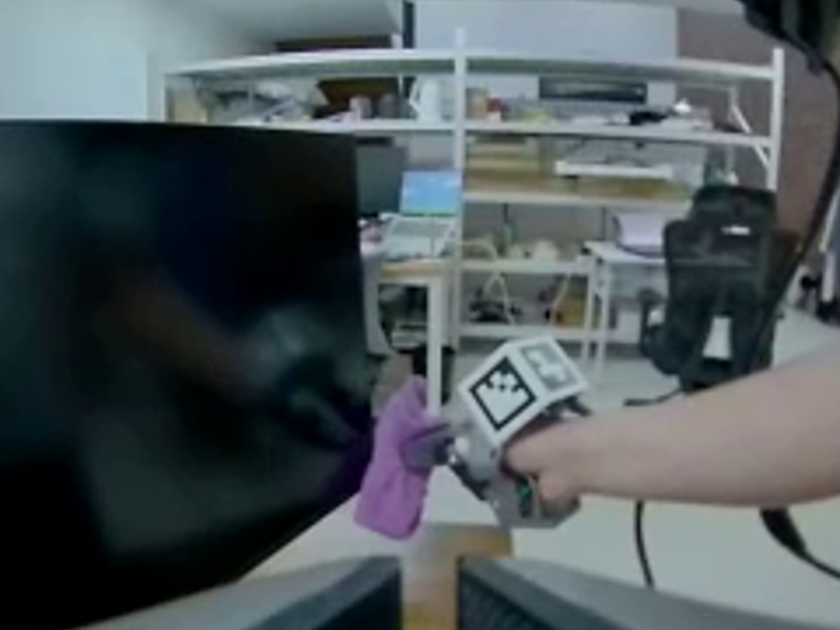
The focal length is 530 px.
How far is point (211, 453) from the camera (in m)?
0.361
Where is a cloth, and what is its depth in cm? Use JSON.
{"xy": [393, 498], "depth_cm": 53.3}
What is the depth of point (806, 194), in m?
3.800
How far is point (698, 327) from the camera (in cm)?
176.3
